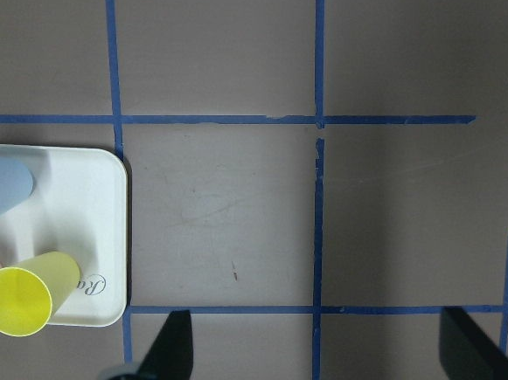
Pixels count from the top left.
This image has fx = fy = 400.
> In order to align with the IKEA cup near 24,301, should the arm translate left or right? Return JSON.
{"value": "left"}
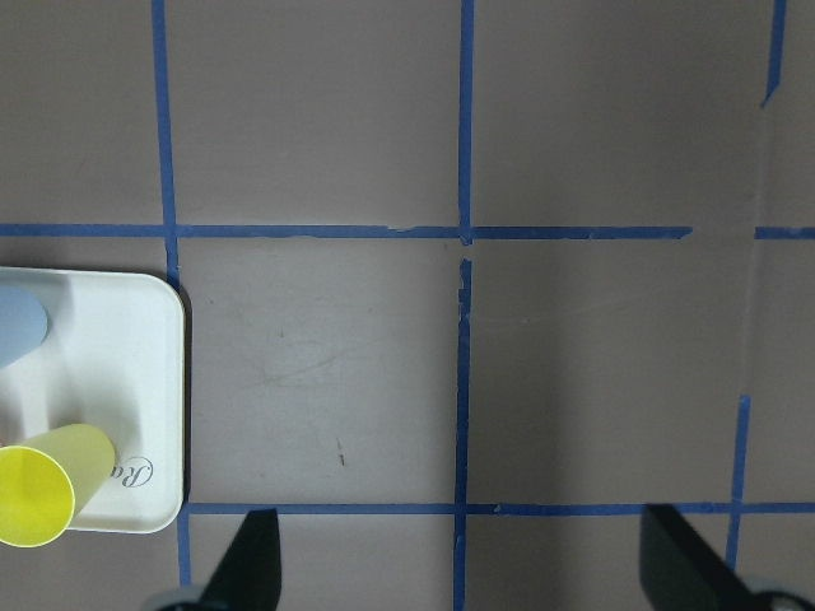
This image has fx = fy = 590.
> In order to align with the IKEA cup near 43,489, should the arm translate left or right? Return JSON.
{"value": "left"}
